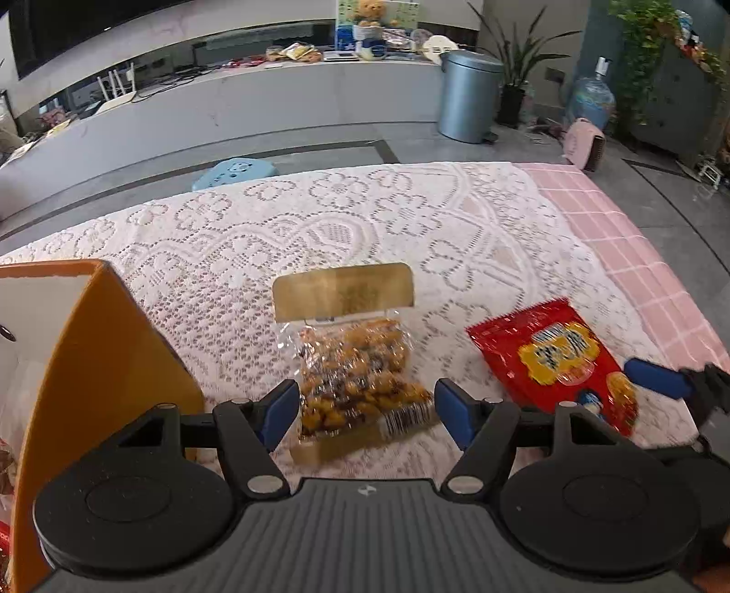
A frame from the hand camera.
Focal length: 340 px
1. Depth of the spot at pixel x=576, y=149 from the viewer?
From the viewpoint of this photo, the spot at pixel x=576, y=149 is 48.8 in away.
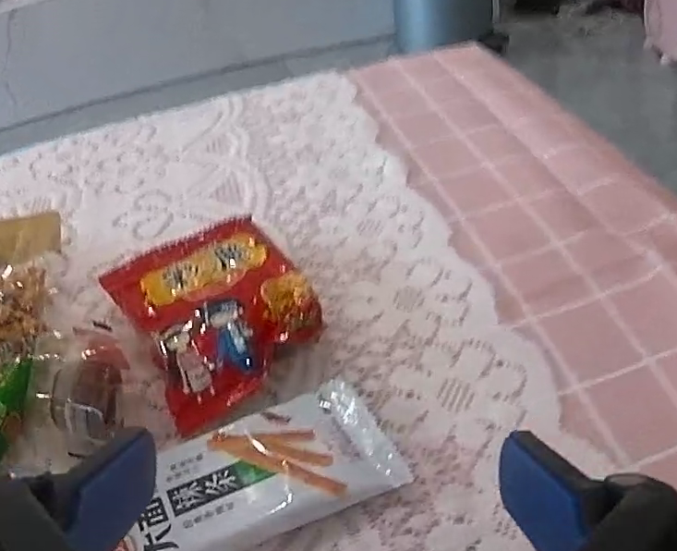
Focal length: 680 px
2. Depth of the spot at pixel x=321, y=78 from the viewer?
From the viewpoint of this photo, the spot at pixel x=321, y=78 is 22.1 in away.
